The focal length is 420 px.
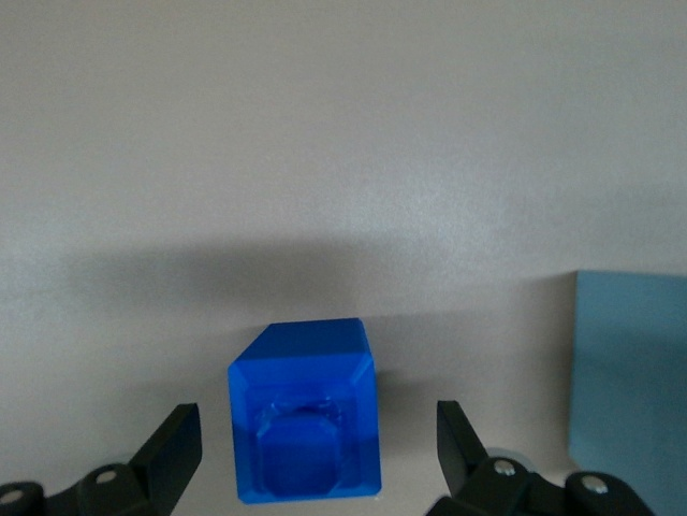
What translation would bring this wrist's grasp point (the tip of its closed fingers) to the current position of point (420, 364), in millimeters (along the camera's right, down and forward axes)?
(44, -2, 45)

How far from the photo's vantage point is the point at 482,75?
0.200 metres

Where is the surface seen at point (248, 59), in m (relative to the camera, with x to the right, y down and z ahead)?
(-0.048, -0.095, 0.197)

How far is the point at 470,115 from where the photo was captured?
0.200 m

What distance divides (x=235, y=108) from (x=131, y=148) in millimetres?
54

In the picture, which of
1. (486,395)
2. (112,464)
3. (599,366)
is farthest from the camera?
(486,395)

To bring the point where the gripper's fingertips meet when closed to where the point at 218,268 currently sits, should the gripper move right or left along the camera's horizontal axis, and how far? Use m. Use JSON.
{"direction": "left", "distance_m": 0.052}

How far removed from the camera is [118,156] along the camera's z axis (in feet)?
0.645

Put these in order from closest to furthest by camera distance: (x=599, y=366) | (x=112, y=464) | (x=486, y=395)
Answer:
1. (x=112, y=464)
2. (x=599, y=366)
3. (x=486, y=395)

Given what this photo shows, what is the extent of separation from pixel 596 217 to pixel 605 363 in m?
0.071

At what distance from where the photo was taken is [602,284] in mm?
182

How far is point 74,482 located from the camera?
0.197m

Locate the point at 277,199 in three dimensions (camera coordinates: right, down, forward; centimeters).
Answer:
(-3.4, -2.8, 19.8)

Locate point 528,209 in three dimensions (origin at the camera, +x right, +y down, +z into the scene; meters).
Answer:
(0.088, -0.024, 0.200)

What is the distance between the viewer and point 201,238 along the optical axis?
0.197 meters

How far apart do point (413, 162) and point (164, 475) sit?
0.523 feet

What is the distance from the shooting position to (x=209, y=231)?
198mm

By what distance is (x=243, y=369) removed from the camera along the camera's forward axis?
0.128 meters

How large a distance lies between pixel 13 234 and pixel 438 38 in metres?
0.225

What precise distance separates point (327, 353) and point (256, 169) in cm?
10.5

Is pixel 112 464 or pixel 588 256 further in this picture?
pixel 588 256

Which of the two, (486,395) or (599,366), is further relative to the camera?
(486,395)

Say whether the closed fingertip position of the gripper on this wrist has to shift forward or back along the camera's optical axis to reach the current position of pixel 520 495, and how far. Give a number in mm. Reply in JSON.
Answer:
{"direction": "back", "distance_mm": 69}

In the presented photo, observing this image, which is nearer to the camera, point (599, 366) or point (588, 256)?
point (599, 366)

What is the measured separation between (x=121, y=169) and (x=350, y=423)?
6.28 inches

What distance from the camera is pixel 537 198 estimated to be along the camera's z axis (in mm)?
200

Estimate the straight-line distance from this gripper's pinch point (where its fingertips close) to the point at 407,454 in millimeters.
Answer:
72
